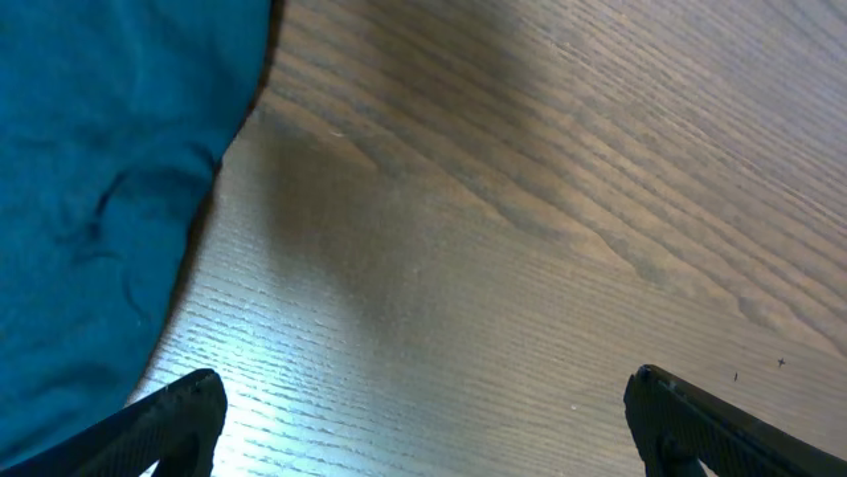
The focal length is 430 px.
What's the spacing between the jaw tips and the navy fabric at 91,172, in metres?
0.146 metres
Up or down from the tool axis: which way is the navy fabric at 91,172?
up
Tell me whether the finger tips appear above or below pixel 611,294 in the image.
below
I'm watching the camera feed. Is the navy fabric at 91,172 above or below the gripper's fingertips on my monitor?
above
